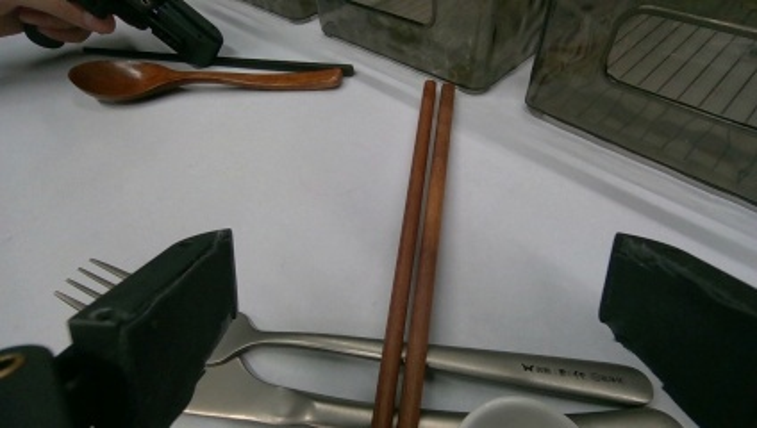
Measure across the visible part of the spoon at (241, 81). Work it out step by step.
Real size ≈ 17.7 cm
Edges: (72, 81), (340, 81)
Size in the image = 340 - 72 = 268 px
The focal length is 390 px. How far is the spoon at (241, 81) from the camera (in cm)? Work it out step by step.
Distance = focal length · real size / size in the image = 390 · 17.7 / 268 = 25.8 cm
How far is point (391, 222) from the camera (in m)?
0.171
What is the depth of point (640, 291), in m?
0.073
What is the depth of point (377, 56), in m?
0.266
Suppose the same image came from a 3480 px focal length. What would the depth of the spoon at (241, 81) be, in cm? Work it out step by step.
Distance = focal length · real size / size in the image = 3480 · 17.7 / 268 = 229.8 cm
